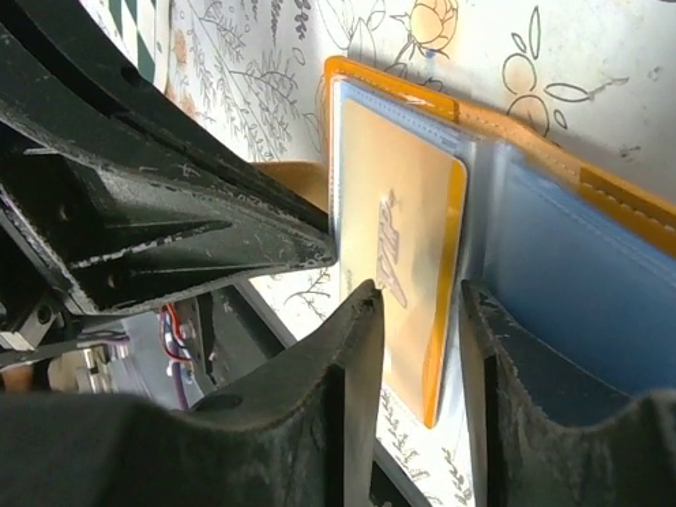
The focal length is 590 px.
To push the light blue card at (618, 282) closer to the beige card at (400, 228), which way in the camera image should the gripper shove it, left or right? left
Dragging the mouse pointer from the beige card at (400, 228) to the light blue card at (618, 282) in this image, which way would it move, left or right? right
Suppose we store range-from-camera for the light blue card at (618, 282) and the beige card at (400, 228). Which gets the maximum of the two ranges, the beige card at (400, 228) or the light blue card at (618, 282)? the beige card
